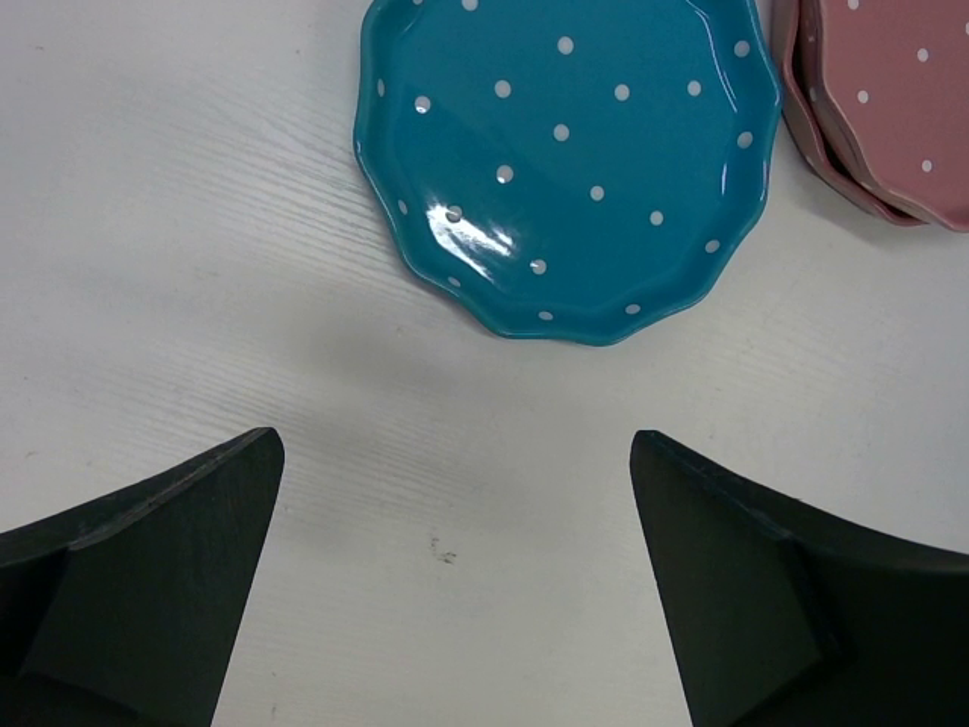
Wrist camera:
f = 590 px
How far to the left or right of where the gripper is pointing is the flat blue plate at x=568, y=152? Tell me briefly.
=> Just about 4.6 centimetres right.
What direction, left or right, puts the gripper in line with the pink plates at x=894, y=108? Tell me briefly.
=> Right, that's it.
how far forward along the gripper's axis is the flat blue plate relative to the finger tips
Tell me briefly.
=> I'd say 17.0 centimetres.
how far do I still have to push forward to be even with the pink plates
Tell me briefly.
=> About 19.4 centimetres, forward only.
